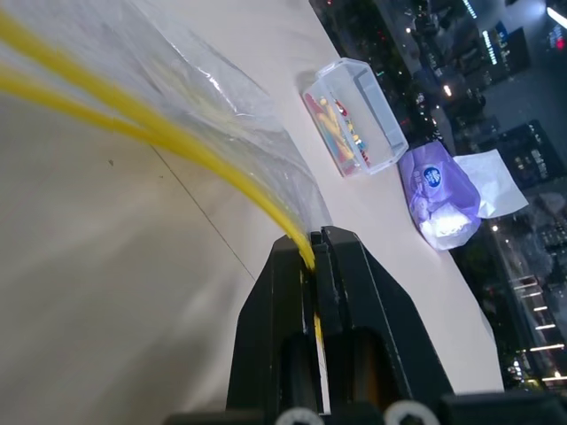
> Distance from camera to point column 137, row 321: does it exceed 5 cm? Return a boolean.
True
> Is it point column 98, row 349 or point column 251, row 326 that's closer to the camera?
Point column 251, row 326
> Pick the nearer of point column 112, row 225 and point column 330, row 127.
Point column 112, row 225
> What distance is point column 66, row 198 from the camera at?
~10.9 cm
> the depth at point column 207, row 274?
~14.8 cm
> Straight-line distance, point column 251, row 326 to point column 330, row 127?
~29.9 cm
